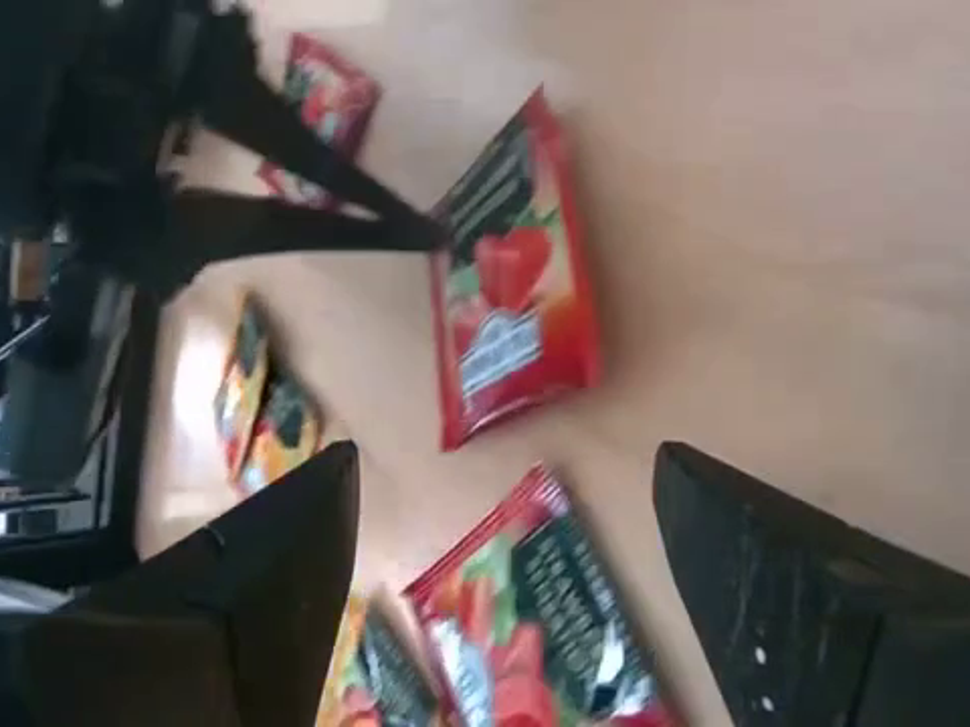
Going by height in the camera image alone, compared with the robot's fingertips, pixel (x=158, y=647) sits lower.
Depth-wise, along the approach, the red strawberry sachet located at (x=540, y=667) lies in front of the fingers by 2.5 cm.
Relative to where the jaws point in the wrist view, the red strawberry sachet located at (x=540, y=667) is 6.8 cm down.
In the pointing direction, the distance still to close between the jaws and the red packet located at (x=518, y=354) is 5.7 cm.
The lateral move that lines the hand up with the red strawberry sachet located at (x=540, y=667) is 0.8 cm to the right.
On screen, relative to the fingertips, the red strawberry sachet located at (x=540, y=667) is lower.
